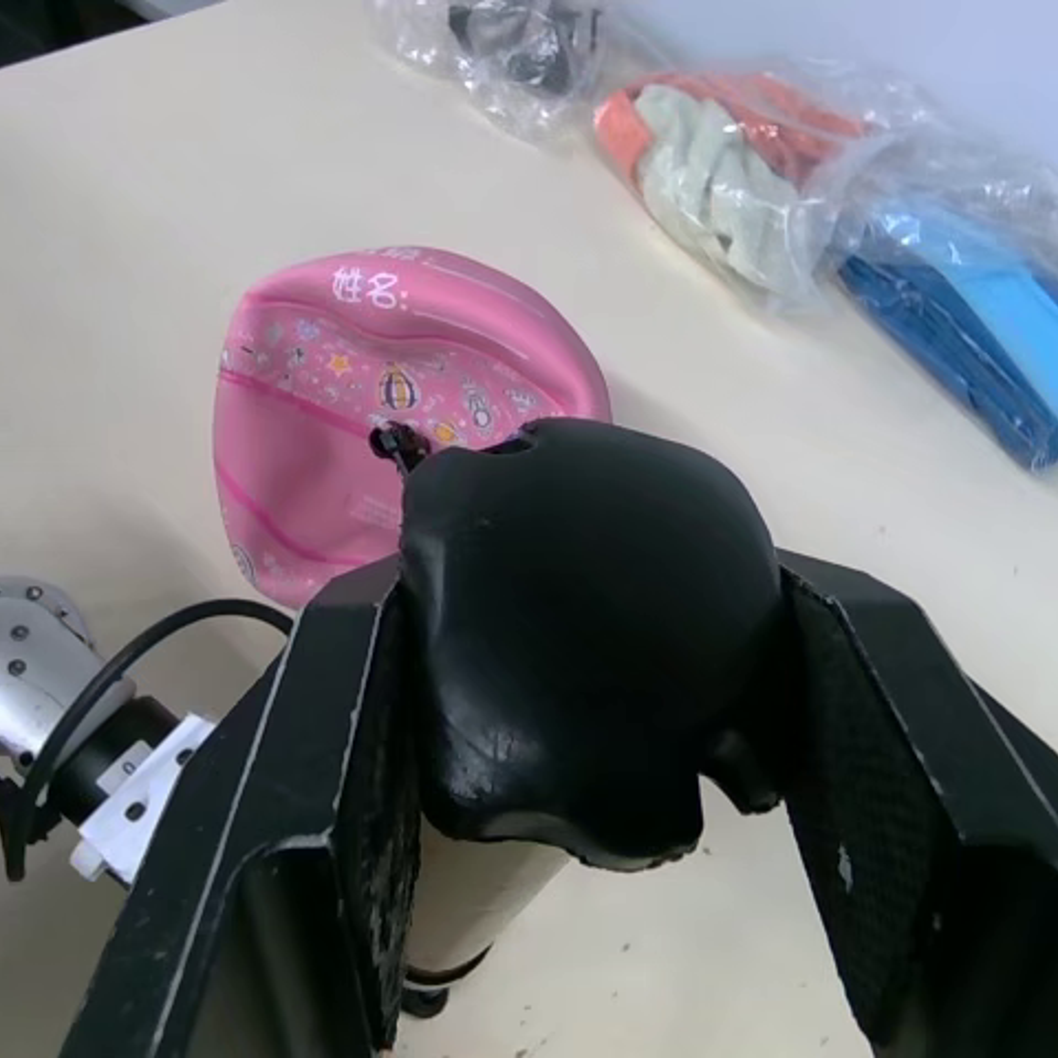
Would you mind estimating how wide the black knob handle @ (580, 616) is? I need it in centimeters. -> About 3.3cm
